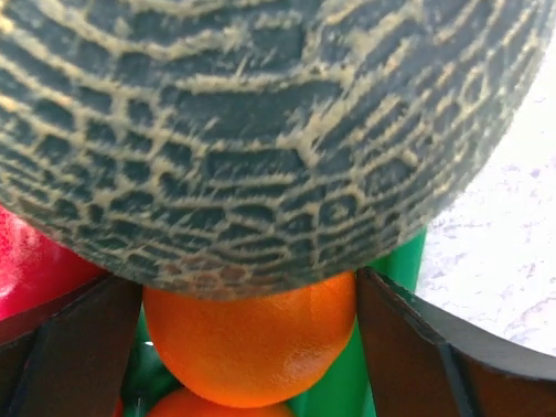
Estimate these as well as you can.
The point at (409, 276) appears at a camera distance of 14.0 cm.
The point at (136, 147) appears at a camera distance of 5.6 cm.
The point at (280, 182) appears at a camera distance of 6.2 cm.
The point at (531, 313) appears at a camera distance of 23.0 cm.
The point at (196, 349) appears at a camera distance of 12.5 cm.
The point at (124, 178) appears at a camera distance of 5.9 cm.
